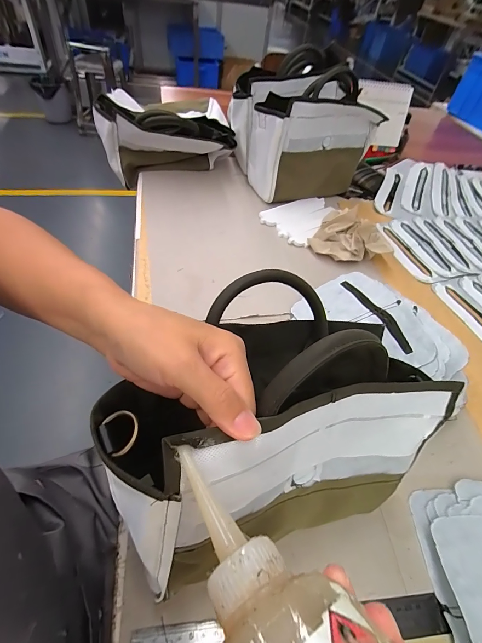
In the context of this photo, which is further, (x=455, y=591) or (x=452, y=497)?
(x=452, y=497)

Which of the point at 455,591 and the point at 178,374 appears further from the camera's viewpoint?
the point at 455,591

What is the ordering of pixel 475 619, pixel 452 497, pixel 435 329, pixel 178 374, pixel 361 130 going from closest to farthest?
1. pixel 178 374
2. pixel 475 619
3. pixel 452 497
4. pixel 435 329
5. pixel 361 130

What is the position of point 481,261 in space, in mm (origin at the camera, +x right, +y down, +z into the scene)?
(515, -128, 676)

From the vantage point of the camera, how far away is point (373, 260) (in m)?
0.634

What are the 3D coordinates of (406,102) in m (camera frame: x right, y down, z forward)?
(0.438, -0.581, 0.839)

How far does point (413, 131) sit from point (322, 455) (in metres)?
1.448

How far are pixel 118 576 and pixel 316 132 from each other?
75.3 centimetres

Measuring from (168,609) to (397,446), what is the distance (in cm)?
24.1

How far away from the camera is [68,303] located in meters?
0.218

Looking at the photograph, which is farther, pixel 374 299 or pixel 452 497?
pixel 374 299

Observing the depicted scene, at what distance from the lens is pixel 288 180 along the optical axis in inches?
27.01

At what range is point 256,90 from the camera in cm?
65.4

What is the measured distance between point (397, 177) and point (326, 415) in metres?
0.827

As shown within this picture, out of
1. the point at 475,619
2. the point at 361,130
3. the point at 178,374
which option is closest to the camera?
the point at 178,374

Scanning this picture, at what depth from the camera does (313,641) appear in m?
0.090

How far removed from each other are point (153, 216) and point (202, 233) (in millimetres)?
121

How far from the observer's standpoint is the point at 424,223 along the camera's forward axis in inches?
29.37

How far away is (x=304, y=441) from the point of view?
0.227m

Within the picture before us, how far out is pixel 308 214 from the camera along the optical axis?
699 mm

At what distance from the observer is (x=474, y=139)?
119.7 centimetres

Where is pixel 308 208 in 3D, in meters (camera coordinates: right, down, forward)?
(0.154, -0.256, 0.718)

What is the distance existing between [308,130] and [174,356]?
628 mm
